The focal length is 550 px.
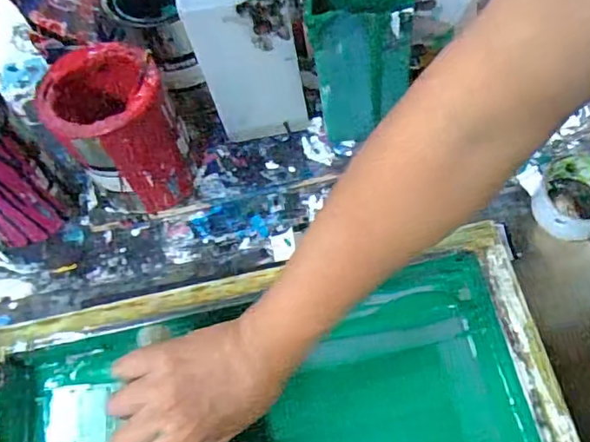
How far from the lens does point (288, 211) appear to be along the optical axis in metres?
0.619

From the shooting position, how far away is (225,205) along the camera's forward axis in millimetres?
624

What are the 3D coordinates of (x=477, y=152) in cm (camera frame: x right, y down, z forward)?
(11.1, -4.2, 32.3)

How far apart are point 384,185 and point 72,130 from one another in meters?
0.302

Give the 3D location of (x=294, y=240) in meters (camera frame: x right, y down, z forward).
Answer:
(0.001, 0.020, 0.590)

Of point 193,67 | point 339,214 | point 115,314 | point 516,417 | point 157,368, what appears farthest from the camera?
point 193,67

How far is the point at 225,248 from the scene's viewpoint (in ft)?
1.991

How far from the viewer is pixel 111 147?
1.726 feet

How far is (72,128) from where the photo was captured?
1.663 ft

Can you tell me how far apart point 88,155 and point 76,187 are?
0.122m

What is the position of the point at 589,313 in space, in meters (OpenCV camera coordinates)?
(0.301, 0.094, 0.534)

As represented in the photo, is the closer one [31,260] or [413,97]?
[413,97]

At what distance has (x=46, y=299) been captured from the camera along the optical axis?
61.1 centimetres

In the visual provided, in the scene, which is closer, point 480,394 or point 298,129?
point 480,394

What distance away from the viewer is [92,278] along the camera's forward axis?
613 millimetres

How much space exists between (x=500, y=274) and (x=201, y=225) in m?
0.321

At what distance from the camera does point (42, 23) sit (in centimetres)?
57.0

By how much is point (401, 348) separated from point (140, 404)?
241 millimetres

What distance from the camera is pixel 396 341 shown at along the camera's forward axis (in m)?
0.529

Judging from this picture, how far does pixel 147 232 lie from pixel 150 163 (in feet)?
0.339

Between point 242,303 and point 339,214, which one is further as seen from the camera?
point 242,303

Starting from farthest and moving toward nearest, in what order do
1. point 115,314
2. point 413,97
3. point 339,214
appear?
1. point 115,314
2. point 339,214
3. point 413,97

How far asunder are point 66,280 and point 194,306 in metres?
0.166
